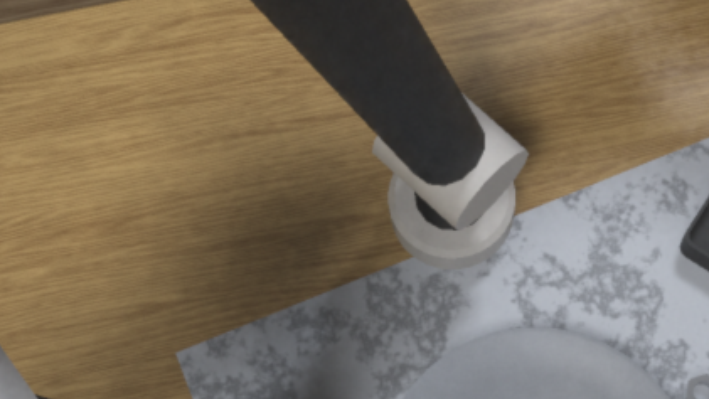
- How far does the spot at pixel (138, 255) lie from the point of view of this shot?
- about 934 millimetres
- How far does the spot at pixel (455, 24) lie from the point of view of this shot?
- about 964 millimetres
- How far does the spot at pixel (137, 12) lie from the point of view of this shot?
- about 982 millimetres
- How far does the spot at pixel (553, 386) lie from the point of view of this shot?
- about 882 millimetres
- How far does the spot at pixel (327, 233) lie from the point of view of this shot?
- about 929 millimetres
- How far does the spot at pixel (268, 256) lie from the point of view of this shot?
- about 927 millimetres
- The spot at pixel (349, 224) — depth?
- about 930 millimetres
